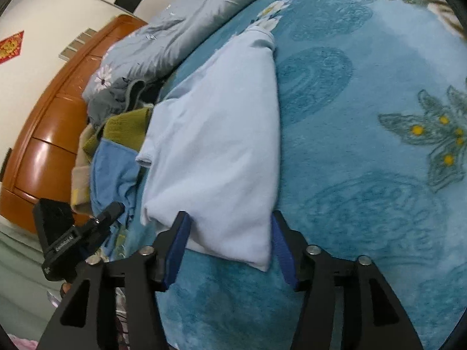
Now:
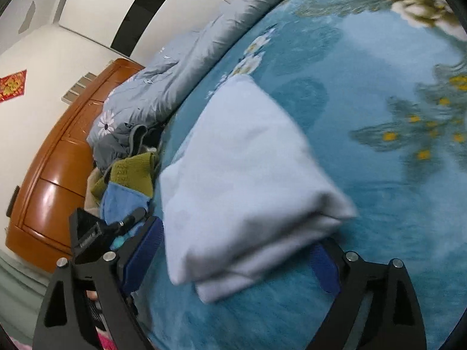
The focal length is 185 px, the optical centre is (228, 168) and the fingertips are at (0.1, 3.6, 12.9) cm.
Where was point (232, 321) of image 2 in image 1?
[223, 299]
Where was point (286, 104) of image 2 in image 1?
[305, 71]
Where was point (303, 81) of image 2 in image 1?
[326, 51]
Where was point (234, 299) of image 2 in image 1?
[226, 276]
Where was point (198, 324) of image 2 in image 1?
[188, 299]
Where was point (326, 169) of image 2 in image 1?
[348, 148]
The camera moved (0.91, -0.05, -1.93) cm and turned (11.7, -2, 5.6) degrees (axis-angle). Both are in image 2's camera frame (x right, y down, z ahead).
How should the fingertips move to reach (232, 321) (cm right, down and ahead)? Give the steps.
In image 1: (223, 299)
Lens distortion: too large to triangulate
Depth by eye: about 11.4 cm
Right of the camera: about 0.3 cm
Down from the camera: about 12.7 cm
From the fingertips = (right, down, depth) - fingertips = (0.3, 12.7, 11.4) - (0.1, 3.6, 12.9) = (0.2, 9.1, -1.5) cm
If I closed now, would that point be between the fingertips? no
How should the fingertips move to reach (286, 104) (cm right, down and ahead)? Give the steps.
In image 1: (305, 71)
Lens distortion: too large to triangulate
Depth by eye: about 17.9 cm
Right of the camera: about 6.1 cm
Down from the camera: about -6.8 cm
From the fingertips = (right, down, depth) - fingertips = (6.1, -6.8, 17.9) - (0.1, 3.6, 12.9) = (6.0, -10.4, 5.0) cm
If I closed now, would that point be between the fingertips? no
